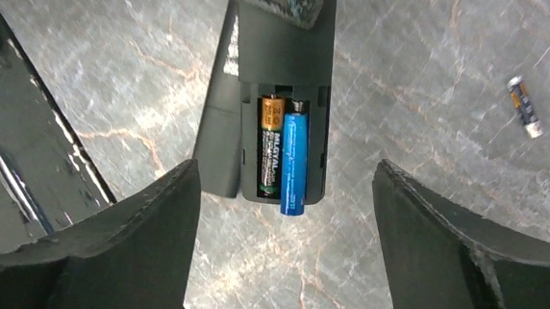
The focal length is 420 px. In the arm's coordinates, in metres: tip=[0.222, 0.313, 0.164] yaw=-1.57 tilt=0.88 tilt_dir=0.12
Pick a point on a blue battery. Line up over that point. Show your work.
Blue battery: at (293, 163)
Where the gripper would land: (294, 160)
Offset right in the picture ≈ 0.000 m
Offset up in the picture ≈ -0.001 m
Picture right, in the arm's axes = (cos(yaw), sin(yaw)) = (cos(-1.57), sin(-1.57)) = (0.001, -1.000)
Picture up, in the arm's axes = (-sin(yaw), cos(yaw)) = (1.000, 0.001)
Move = offset right × picture right + offset up × picture up = 0.000 × (0.001, -1.000) + (-0.001) × (1.000, 0.001) = (-0.001, 0.000) m
Goal = tip + move = (0.222, 0.313) + (-0.001, 0.000) = (0.221, 0.313) m
Length of the move = √((-0.001)² + 0.000²) = 0.001 m
Lined up to begin with (within 0.02 m)? 0.001 < 0.02, so yes
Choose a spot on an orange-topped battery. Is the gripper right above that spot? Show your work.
Orange-topped battery: at (269, 141)
Where the gripper would land: (294, 160)
Offset right in the picture ≈ -0.010 m
Offset up in the picture ≈ 0.008 m
Picture right, in the arm's axes = (cos(yaw), sin(yaw)) = (cos(-1.57), sin(-1.57)) = (0.001, -1.000)
Picture up, in the arm's axes = (-sin(yaw), cos(yaw)) = (1.000, 0.001)
Move = offset right × picture right + offset up × picture up = -0.010 × (0.001, -1.000) + 0.008 × (1.000, 0.001) = (0.008, 0.010) m
Goal = tip + move = (0.222, 0.313) + (0.008, 0.010) = (0.230, 0.323) m
Length of the move = √(0.008² + 0.010²) = 0.013 m
Lined up (within 0.02 m)? 0.013 < 0.02, so yes
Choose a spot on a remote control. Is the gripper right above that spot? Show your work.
Remote control: at (281, 54)
Where the gripper would land: (294, 160)
Offset right in the picture ≈ -0.004 m
Offset up in the picture ≈ 0.043 m
Picture right, in the arm's axes = (cos(yaw), sin(yaw)) = (cos(-1.57), sin(-1.57)) = (0.001, -1.000)
Picture up, in the arm's axes = (-sin(yaw), cos(yaw)) = (1.000, 0.001)
Move = offset right × picture right + offset up × picture up = -0.004 × (0.001, -1.000) + 0.043 × (1.000, 0.001) = (0.043, 0.004) m
Goal = tip + move = (0.222, 0.313) + (0.043, 0.004) = (0.265, 0.317) m
Length of the move = √(0.043² + 0.004²) = 0.043 m
Lined up (within 0.02 m)? 0.043 ≥ 0.02, so no
